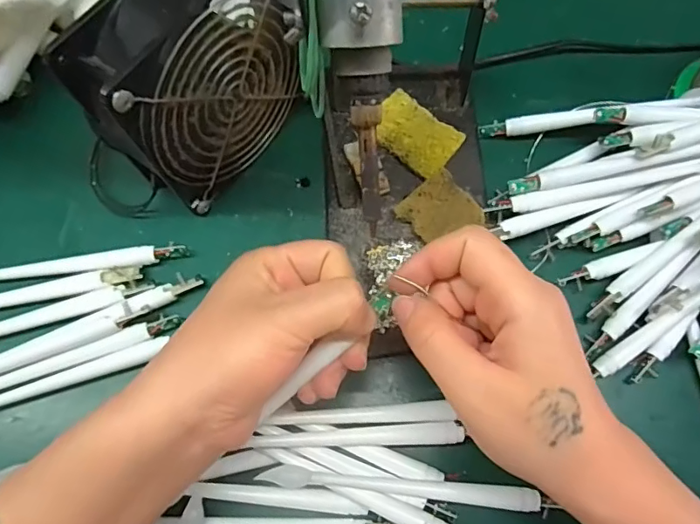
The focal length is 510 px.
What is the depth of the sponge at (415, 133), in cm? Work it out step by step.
Edges: (381, 102), (455, 154)
True size ≈ 5.7 cm
Apparent size = √((455 − 381)² + (154 − 102)²) = 90 px
Depth = focal length × true size / apparent size = 510 × 5.7 / 90 = 32.3 cm
